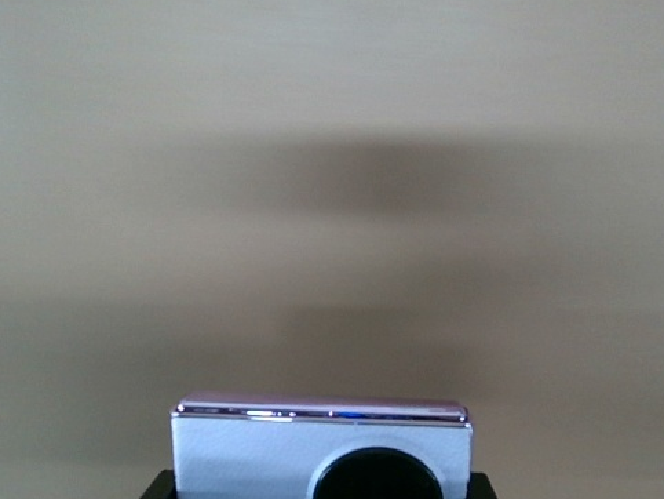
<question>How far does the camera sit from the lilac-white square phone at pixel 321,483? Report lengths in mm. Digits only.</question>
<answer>129</answer>
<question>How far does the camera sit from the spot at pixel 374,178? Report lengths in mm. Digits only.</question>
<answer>225</answer>
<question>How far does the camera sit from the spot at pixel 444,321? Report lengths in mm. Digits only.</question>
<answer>240</answer>
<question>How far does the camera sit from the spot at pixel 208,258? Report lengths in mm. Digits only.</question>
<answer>240</answer>
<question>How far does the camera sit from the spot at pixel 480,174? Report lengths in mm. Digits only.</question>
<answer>221</answer>
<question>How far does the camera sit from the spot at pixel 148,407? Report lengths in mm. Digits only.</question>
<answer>264</answer>
